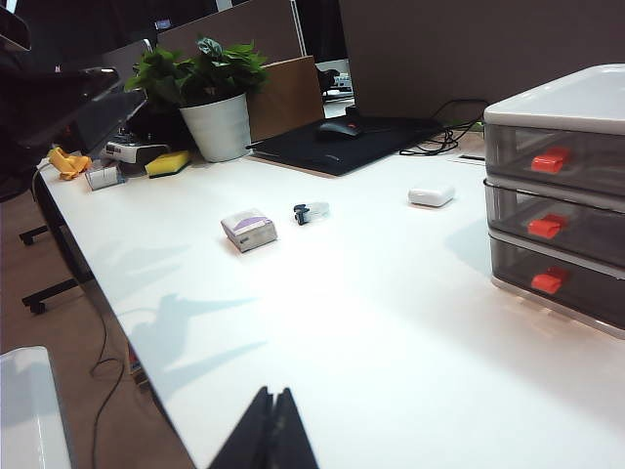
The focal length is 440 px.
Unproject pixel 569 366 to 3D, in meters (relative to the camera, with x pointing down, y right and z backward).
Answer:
(0.093, 0.174, -0.309)

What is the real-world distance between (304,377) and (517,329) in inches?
6.77

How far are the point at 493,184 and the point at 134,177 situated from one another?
929 millimetres

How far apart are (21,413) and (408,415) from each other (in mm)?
333

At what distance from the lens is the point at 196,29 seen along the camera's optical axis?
1581 mm

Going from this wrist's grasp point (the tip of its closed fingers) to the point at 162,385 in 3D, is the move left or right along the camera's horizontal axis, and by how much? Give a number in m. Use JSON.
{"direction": "left", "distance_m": 0.122}

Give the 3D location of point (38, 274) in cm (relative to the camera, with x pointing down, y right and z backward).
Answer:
(24.5, -166.5, -265.9)

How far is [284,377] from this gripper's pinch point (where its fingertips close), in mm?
271

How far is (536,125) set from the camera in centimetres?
31.3

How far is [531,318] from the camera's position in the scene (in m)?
0.362

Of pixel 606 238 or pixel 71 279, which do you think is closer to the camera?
pixel 606 238

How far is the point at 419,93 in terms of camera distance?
90.0 centimetres

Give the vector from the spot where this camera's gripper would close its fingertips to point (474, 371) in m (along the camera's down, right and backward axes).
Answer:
(0.063, 0.121, -0.226)

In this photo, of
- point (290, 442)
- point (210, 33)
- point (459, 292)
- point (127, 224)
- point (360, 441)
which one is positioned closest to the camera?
point (290, 442)

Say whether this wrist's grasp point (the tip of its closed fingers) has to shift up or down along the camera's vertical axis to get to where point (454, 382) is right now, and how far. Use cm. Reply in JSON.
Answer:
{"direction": "down", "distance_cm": 6.9}

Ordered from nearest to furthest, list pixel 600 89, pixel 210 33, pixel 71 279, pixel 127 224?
pixel 600 89, pixel 127 224, pixel 210 33, pixel 71 279

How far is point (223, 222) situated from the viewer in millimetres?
614

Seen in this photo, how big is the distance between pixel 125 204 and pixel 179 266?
0.372 m

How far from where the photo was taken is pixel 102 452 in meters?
1.337

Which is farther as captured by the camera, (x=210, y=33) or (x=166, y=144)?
(x=210, y=33)

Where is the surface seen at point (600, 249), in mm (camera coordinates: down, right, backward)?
(12, 198, -314)

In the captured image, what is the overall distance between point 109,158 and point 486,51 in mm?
909

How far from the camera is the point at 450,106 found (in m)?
0.851

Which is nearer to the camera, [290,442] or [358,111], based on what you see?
[290,442]

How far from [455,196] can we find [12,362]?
55.5 cm

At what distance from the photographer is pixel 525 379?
307 millimetres

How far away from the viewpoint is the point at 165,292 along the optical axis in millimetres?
522
